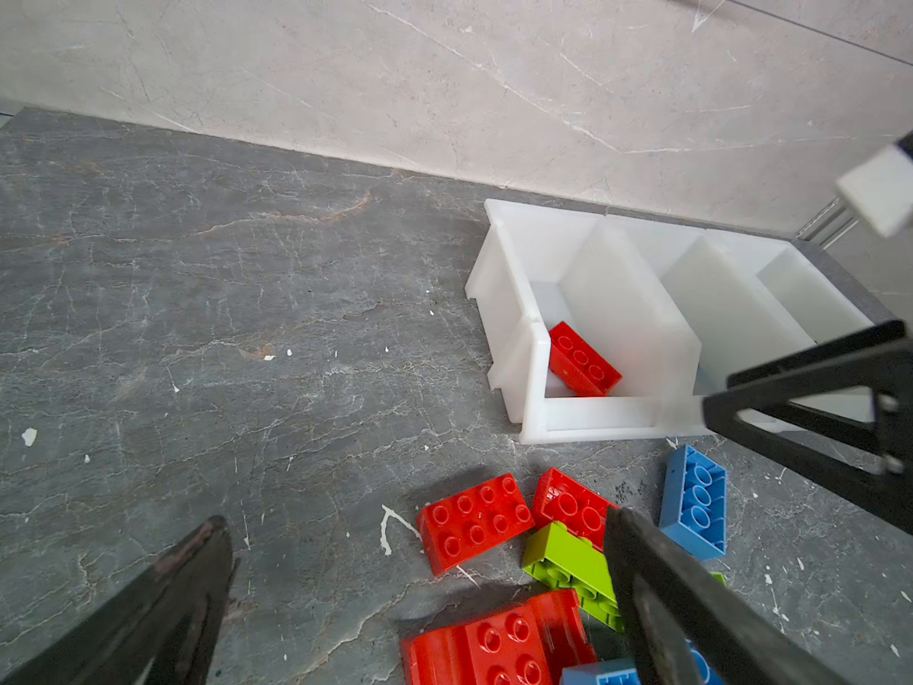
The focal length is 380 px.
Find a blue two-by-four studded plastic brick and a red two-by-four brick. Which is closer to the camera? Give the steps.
Blue two-by-four studded plastic brick: at (695, 488), depth ≈ 27.2 cm
Red two-by-four brick: at (483, 517), depth ≈ 22.5 cm
Depths: 22.5 < 27.2
Closer: red two-by-four brick
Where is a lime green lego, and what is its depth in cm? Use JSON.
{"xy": [562, 560], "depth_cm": 20.7}
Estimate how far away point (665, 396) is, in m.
0.275
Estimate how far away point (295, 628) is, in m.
0.190
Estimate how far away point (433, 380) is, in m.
0.296
